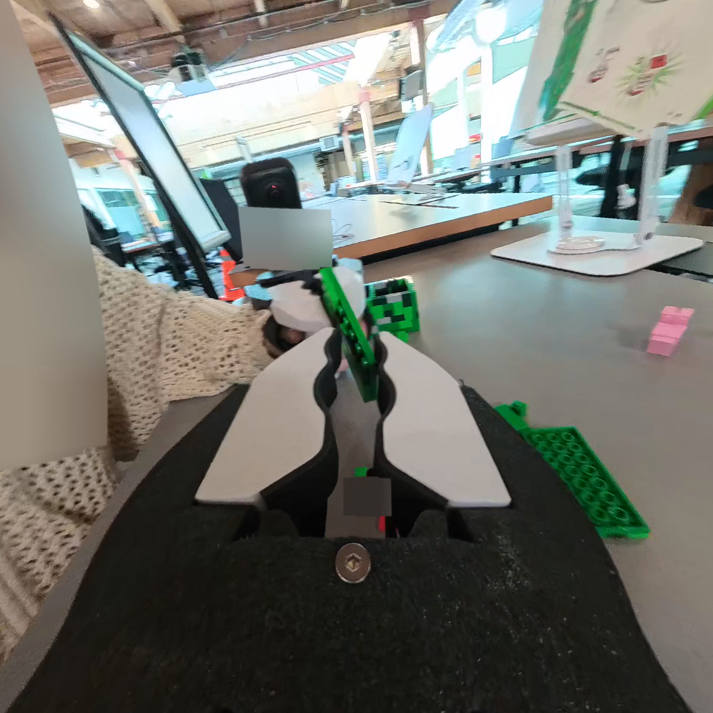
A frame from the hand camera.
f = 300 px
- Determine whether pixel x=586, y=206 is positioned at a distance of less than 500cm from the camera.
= yes
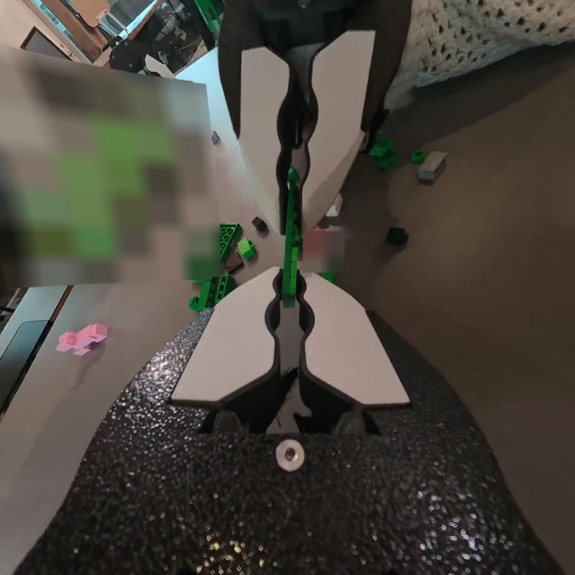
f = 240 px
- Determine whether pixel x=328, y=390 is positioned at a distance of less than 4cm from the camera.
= no
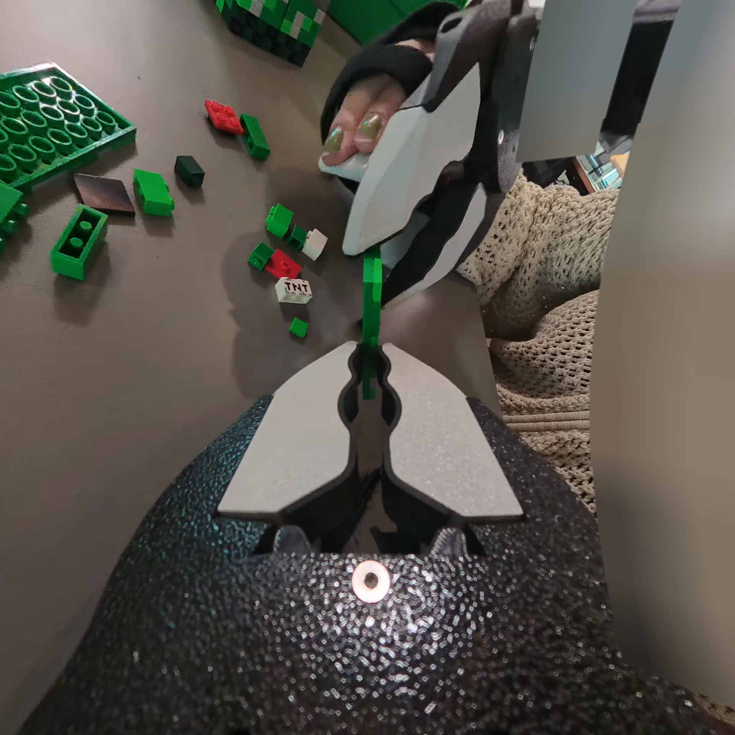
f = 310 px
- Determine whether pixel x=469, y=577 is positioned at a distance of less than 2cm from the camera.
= no
